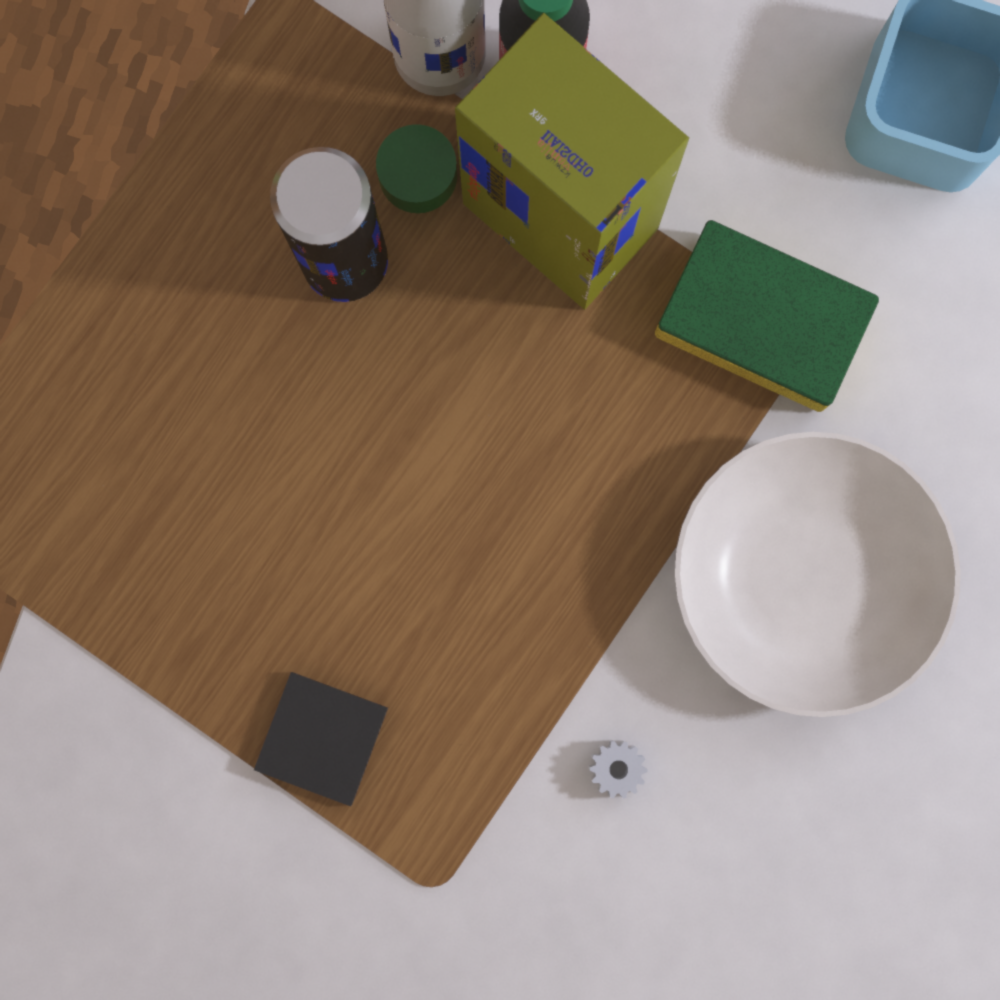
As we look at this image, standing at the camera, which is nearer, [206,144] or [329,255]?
[329,255]

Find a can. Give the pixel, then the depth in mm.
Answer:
[330, 223], 812 mm

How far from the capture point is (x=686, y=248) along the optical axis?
3.108 feet

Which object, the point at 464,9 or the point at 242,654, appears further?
the point at 242,654

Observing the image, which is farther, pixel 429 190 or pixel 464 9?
pixel 429 190

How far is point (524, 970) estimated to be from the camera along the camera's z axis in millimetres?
901

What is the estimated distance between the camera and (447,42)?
2.889 feet

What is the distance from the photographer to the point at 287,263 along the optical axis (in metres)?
0.947

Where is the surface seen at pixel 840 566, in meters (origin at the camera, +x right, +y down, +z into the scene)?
(0.203, 0.040, 0.923)

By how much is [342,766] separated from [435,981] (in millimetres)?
136

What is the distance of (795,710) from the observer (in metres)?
0.881

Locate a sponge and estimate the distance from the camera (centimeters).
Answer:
[767,316], 91.4 centimeters

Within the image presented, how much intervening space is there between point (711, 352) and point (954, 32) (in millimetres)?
252

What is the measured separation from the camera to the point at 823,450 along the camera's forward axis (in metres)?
0.909

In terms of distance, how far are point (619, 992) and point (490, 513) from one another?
28.9 cm

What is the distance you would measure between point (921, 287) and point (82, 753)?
0.577 meters

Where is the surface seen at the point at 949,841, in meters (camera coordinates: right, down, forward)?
(0.264, 0.200, 0.909)

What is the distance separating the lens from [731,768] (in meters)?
0.914

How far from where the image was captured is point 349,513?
929mm
